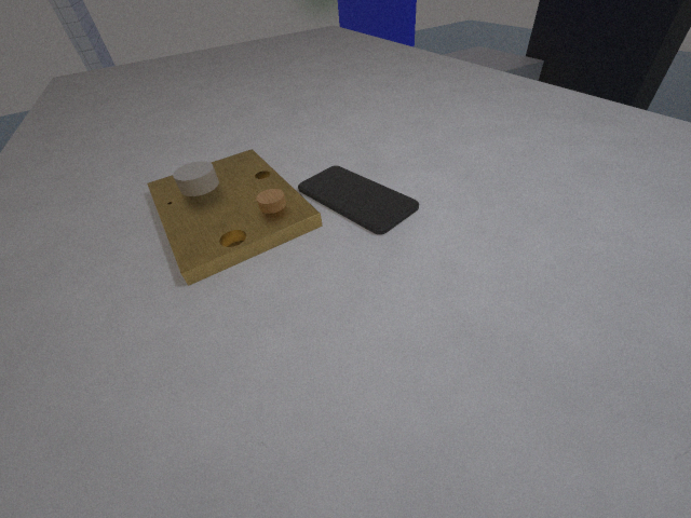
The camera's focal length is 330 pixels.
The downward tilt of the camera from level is 43°.
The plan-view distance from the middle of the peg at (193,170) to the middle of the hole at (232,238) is 13.2 centimeters.
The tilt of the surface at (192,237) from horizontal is 0°.
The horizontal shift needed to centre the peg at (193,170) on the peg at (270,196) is 11.8 centimeters.
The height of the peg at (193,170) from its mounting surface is 2.2 centimeters.
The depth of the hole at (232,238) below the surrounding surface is 1.5 centimeters.
